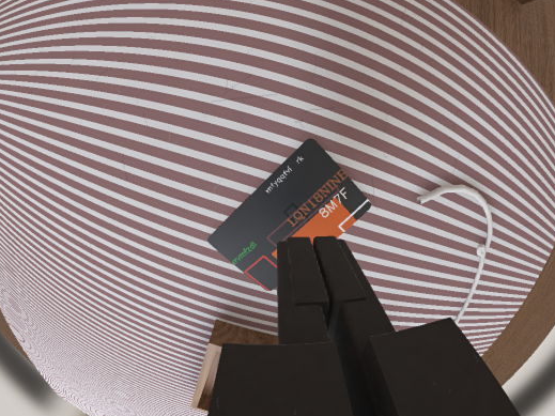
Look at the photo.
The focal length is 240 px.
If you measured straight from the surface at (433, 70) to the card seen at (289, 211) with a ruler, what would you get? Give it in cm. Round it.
12 centimetres

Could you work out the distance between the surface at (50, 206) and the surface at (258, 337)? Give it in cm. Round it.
20 centimetres

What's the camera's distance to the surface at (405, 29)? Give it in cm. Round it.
10 centimetres

